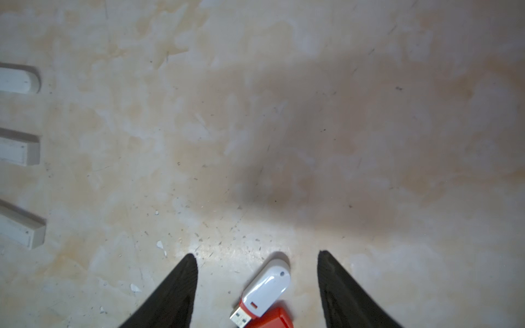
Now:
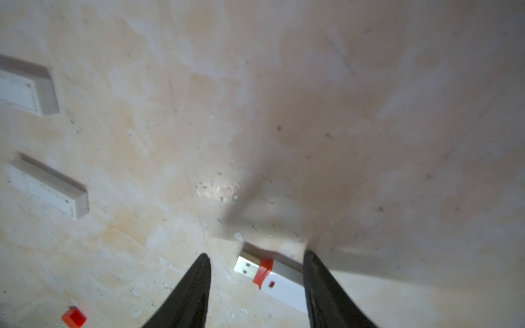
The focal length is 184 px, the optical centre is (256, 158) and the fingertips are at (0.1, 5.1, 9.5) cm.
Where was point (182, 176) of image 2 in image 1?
[121, 201]
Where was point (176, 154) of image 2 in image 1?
[118, 185]
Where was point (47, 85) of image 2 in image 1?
[36, 146]
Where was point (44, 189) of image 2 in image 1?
[10, 224]
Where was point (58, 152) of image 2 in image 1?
[29, 194]
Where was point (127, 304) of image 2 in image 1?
out of view
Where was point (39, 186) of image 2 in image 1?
[6, 222]
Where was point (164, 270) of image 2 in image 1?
[101, 292]
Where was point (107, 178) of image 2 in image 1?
[64, 210]
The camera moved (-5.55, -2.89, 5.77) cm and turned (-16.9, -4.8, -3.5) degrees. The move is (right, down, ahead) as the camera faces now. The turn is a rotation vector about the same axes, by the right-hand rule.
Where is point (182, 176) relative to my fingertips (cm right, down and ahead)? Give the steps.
Match in image 1: (121, 201)
Lens distortion: small, but non-square pixels can throw off triangulation
Estimated depth ≈ 10.2 cm
Right of the camera = (x - centre x) · depth / focal length = (182 - 256) · 10.2 / 184 = -4.1 cm
Down from the camera = (y - centre y) · depth / focal length = (176 - 158) · 10.2 / 184 = 1.0 cm
From the fingertips = (right, down, depth) - fingertips = (-4.1, 1.0, 10.2) - (0.1, 5.1, 9.5) = (-4.2, -4.1, 0.7) cm
Between the fingers? no
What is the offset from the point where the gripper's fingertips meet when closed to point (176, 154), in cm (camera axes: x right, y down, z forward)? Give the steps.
Match in image 1: (118, 185)
Lens distortion: small
With the camera's turn undone = (118, 185) rotated by (16.9, 4.8, 3.5) degrees = (140, 123)
Shift in x = 140 - 176 = -36 px
Pixels from centre = 140 - 256 = -116 px
Depth = (focal length · move right - pixels from centre · move ahead) / shift = (184 · (-5.55) - (-116) · 5.77) / (-36) = (-1021.2 - (-669.32)) / (-36) = -351.88 / (-36) = 9.8 cm
Right of the camera = (x - centre x) · depth / focal length = (176 - 256) · 9.8 / 184 = -4.3 cm
Down from the camera = (y - centre y) · depth / focal length = (154 - 158) · 9.8 / 184 = -0.2 cm
From the fingertips = (right, down, depth) - fingertips = (-4.3, -0.2, 9.8) - (0.1, 5.1, 9.5) = (-4.4, -5.3, 0.3) cm
Between the fingers? no
